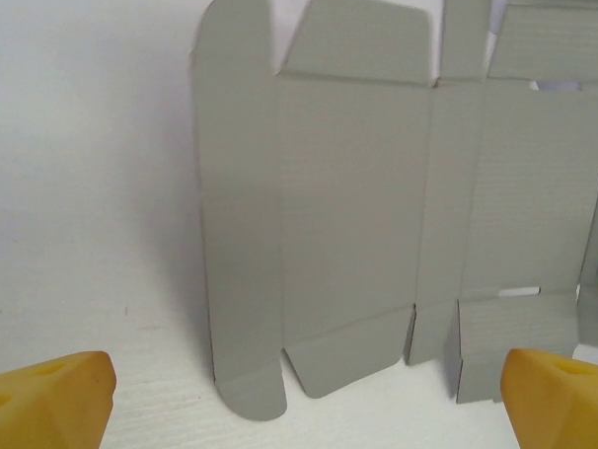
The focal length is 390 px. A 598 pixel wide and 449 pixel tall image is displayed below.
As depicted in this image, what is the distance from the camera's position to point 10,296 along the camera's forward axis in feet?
0.498

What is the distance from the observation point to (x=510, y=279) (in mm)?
272

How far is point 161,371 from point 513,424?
0.481 ft

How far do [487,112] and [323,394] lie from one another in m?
0.192

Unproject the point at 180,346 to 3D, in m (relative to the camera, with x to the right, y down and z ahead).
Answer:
(-0.058, 0.060, 0.187)

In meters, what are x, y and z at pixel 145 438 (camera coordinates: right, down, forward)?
(-0.067, 0.093, 0.165)

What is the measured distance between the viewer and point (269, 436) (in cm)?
20.0

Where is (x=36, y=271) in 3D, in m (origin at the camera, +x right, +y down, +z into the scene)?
(-0.111, 0.020, 0.160)

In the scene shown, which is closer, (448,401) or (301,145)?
(301,145)

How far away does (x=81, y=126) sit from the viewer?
191 millimetres

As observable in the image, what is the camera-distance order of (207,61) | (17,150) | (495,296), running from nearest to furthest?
(207,61) < (17,150) < (495,296)

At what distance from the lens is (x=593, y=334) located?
0.285 m

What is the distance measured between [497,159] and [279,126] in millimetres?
150

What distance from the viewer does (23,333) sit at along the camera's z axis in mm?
151

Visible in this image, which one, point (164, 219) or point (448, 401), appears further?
point (448, 401)

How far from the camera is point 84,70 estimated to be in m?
0.202

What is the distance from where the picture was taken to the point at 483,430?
315 mm

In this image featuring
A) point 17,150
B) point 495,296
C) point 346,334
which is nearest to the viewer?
point 17,150

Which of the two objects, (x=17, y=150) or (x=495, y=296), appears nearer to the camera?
(x=17, y=150)

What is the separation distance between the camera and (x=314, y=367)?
221 mm

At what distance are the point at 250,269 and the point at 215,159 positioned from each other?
54 mm

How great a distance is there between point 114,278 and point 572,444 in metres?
0.174

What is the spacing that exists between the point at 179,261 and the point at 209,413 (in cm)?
7.7
